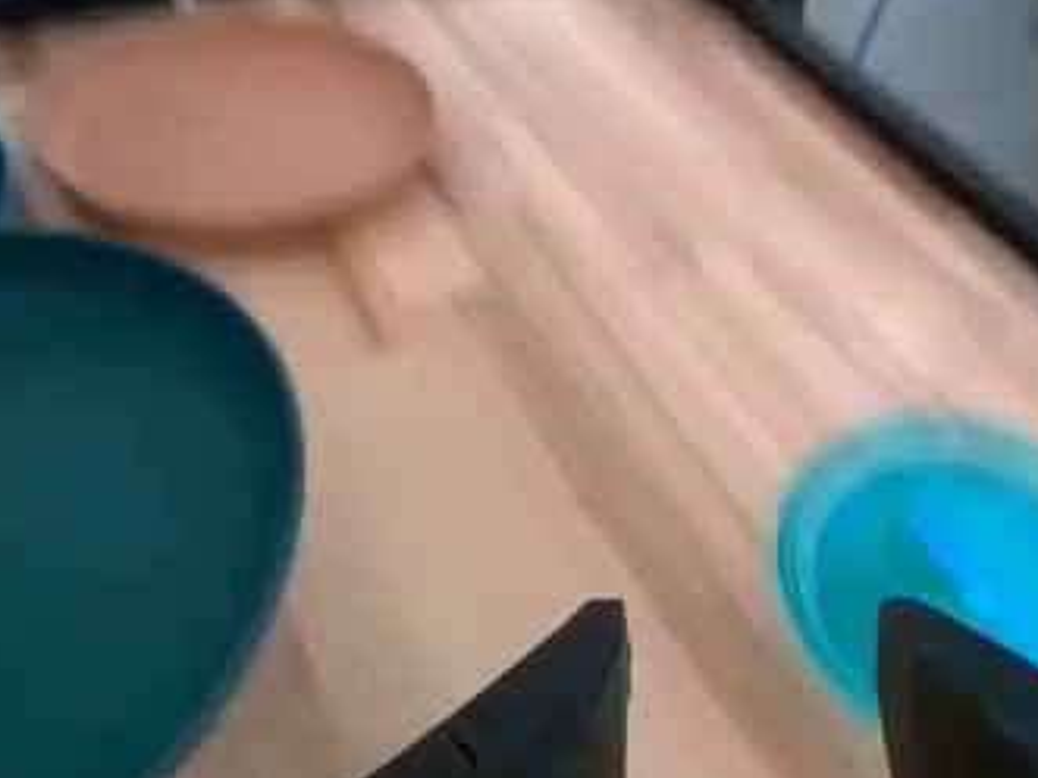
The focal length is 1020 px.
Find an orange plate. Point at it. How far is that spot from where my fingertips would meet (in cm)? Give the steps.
Where the fingertips would meet: pixel (770, 635), depth ≈ 10.9 cm
Orange plate: pixel (227, 127), depth ≈ 51.4 cm
Forward = object depth - fingertip depth = 51.4 - 10.9 = 40.5 cm
Right of the fingertips ≈ -23.7 cm
Down from the fingertips ≈ -18.9 cm
Straight-line distance = √(forward² + right² + down²) = √(40.5² + (-23.7)² + (-18.9)²) = 50.6 cm
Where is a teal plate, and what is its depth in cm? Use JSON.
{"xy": [945, 516], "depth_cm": 39.7}
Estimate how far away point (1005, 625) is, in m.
0.364
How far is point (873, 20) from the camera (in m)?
2.527
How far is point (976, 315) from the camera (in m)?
0.485
